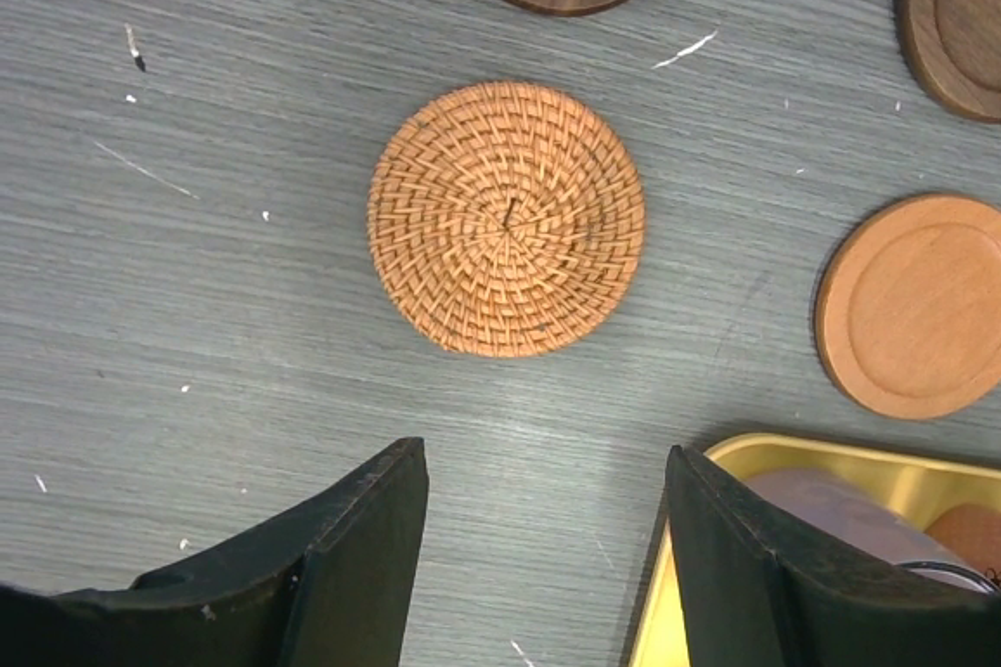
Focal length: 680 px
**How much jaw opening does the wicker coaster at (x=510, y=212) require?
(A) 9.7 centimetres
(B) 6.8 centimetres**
A

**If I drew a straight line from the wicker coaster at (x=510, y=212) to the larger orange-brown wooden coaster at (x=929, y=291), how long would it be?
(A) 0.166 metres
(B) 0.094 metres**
A

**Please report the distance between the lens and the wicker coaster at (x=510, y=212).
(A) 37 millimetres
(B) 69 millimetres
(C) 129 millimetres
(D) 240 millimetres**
D

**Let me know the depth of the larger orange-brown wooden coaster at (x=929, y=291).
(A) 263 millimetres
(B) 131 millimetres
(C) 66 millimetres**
A

